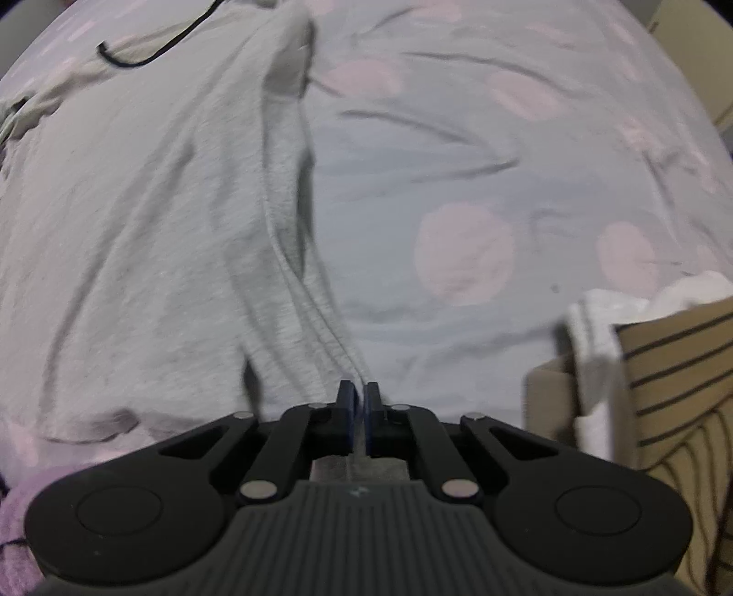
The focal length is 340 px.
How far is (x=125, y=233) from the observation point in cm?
20.9

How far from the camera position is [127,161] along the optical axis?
22.0 cm

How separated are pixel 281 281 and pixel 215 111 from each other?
6.53 inches

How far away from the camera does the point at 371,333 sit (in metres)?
0.206

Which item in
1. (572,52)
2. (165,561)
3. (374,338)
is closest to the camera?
(165,561)

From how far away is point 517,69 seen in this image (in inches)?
9.58

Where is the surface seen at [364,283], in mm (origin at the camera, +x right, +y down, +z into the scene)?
(-1, -19, 213)

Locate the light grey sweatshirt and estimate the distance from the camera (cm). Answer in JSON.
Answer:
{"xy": [151, 220], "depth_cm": 21.3}

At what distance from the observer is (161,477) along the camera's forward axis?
0.178 ft

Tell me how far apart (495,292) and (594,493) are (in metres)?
0.175

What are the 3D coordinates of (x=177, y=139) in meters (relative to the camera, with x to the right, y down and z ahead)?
(-0.156, -0.144, 0.228)

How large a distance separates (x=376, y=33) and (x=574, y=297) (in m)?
0.286

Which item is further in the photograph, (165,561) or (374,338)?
(374,338)

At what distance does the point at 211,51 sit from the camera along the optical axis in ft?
0.754

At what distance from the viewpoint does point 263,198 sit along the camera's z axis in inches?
8.47

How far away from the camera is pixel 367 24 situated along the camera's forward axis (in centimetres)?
24.2

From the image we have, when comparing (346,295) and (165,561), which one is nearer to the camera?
(165,561)

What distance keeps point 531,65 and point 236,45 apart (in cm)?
28.6
